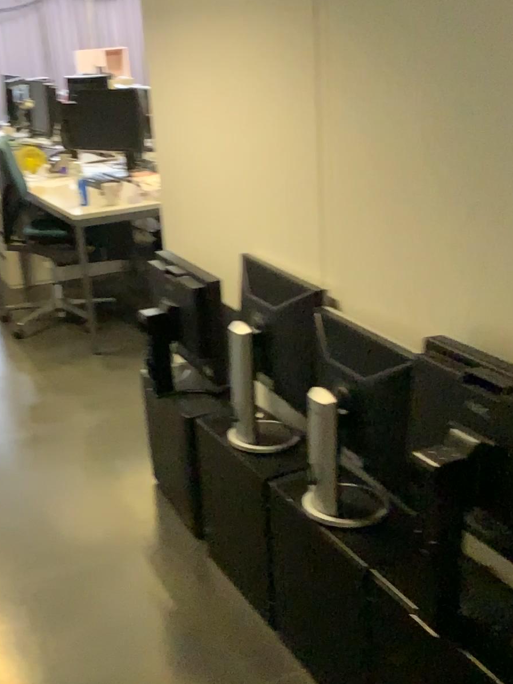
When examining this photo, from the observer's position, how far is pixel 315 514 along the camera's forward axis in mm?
2100

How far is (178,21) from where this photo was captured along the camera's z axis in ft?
8.75

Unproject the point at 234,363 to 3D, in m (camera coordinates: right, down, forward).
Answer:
(-0.06, 0.06, 2.38)

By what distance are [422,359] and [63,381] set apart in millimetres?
2874

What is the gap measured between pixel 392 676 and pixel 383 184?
1.02 metres

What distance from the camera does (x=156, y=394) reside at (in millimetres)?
2926

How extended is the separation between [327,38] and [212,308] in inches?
34.0

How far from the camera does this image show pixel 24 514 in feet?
10.2

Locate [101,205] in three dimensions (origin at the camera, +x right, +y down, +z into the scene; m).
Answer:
(-0.83, -0.73, 4.87)

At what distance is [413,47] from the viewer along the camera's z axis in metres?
1.74

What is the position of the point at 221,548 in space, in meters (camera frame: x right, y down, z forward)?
(-0.10, 0.60, 2.62)

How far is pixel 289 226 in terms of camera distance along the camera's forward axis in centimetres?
231

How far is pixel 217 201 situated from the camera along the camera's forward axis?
266 cm

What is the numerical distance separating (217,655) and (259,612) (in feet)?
0.59

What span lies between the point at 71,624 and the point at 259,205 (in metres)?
1.26

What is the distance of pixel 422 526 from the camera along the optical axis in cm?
161

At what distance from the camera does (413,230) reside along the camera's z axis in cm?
185
